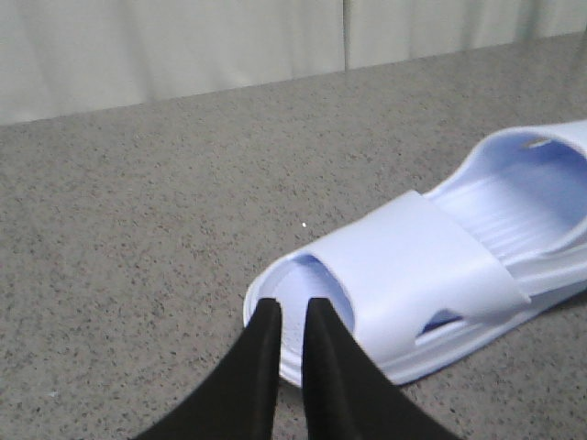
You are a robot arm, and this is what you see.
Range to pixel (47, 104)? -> 0.516 meters
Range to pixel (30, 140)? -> 0.481 meters
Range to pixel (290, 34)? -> 0.556 meters
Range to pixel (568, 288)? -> 0.263 meters
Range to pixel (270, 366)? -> 0.081 meters
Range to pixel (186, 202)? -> 0.379 meters
